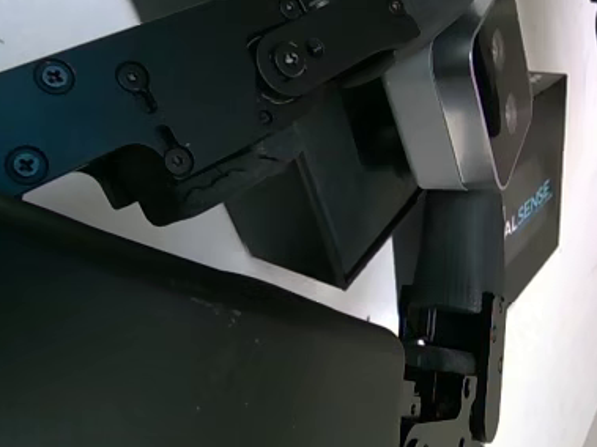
Q1. How far are the surface at column 358, row 367 and the surface at column 303, row 359 from each other? Answer in inches. Tell me briefly.
A1. approx 0.4 in

Q2. How far are the surface at column 87, row 353 and the surface at column 372, row 403 from each other? Answer in inches. Tell me briefly.
A2. approx 1.8 in

Q3. How far are the surface at column 148, row 325 and the surface at column 174, row 181 from each other? Answer in inches. Tell me briefly.
A3. approx 0.9 in

Q4. How far away does the surface at column 303, row 359 sit from the point where this was shot? Answer in inches. Answer in a sentence.
A4. The depth is 3.1 in.

Q5. Measured from the camera, is the surface at column 372, row 403 farther than the surface at column 148, row 325?
A5. Yes

Q6. Which one is closer to the lens, the surface at column 358, row 367 or the surface at column 87, row 353, in this image? Answer in a sentence.
A6. I'd say the surface at column 87, row 353.

Q7. distance camera the surface at column 118, row 443
Answer in inches. Answer in a sentence.
A7. That's 2.5 in.

